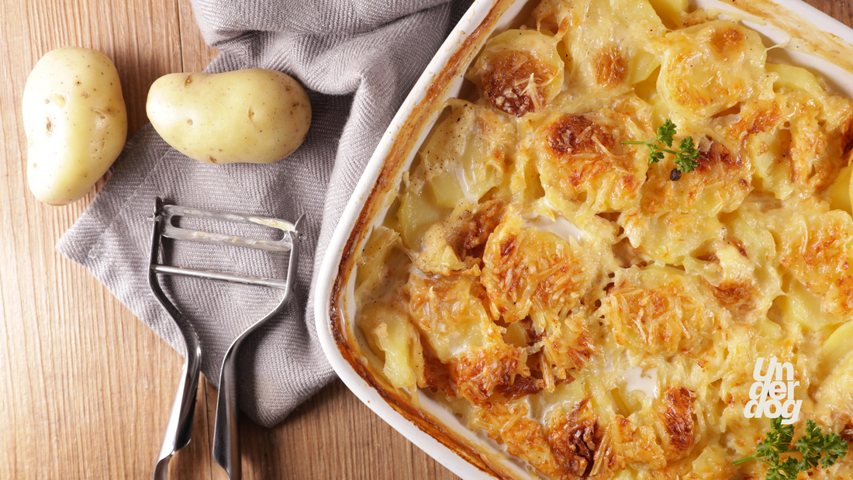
(1) Depth reading at the raw potato at (231, 114)? Answer in a sentence.
Solution: The camera is separated from the raw potato at (231, 114) by 30.8 centimetres.
(2) Depth reading at the parsley sprig at (666, 139)? Answer in a sentence.
Solution: The camera is separated from the parsley sprig at (666, 139) by 25.5 centimetres.
(3) Depth reading at the point at (281, 37)? Answer in a sentence.
Solution: The camera is separated from the point at (281, 37) by 32.2 centimetres.
(4) Depth reading at the point at (294, 236)? Answer in a sentence.
Solution: The camera is separated from the point at (294, 236) by 32.2 centimetres.
